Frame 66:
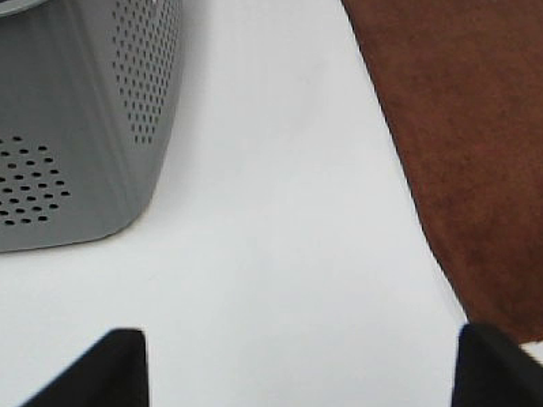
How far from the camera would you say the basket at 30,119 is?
roughly 36.7 cm

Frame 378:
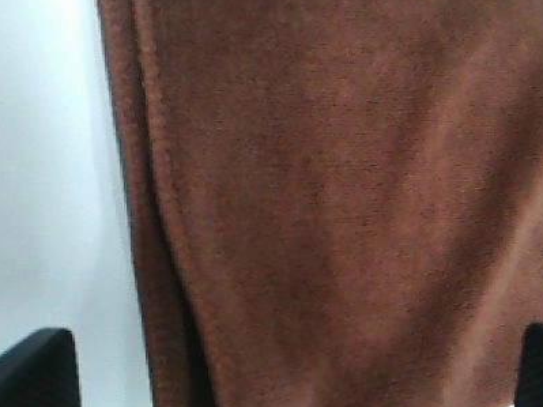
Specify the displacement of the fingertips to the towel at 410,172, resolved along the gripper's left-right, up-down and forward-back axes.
right by 3.8 cm, up by 0.2 cm and forward by 10.5 cm

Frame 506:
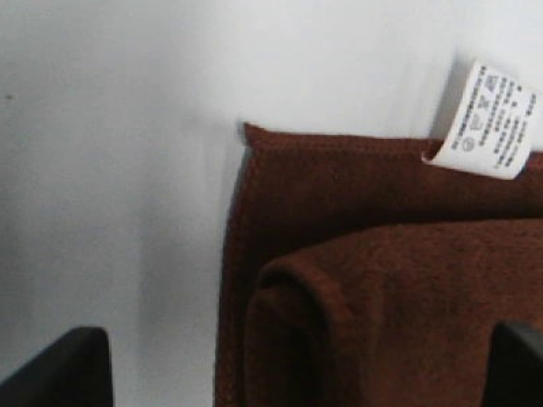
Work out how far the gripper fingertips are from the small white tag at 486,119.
roughly 9.7 cm

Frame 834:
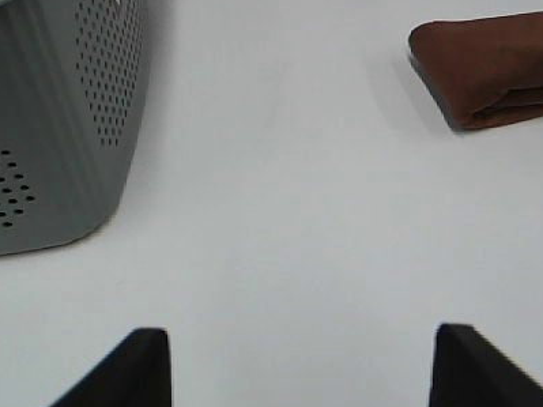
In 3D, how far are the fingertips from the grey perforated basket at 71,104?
roughly 30.7 cm

